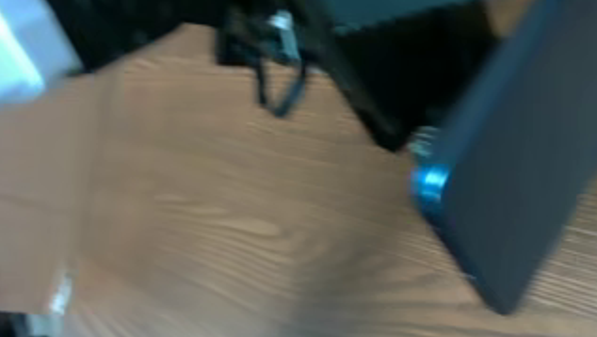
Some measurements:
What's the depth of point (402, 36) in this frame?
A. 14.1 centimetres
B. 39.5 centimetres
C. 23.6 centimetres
C. 23.6 centimetres
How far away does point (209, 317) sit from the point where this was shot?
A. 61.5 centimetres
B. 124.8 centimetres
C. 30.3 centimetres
A. 61.5 centimetres
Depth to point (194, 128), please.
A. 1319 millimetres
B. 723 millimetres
B. 723 millimetres
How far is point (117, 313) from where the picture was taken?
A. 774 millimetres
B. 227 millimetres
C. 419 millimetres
A. 774 millimetres
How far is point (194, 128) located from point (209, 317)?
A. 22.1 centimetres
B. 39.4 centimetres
A. 22.1 centimetres
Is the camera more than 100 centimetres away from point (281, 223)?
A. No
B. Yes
A. No
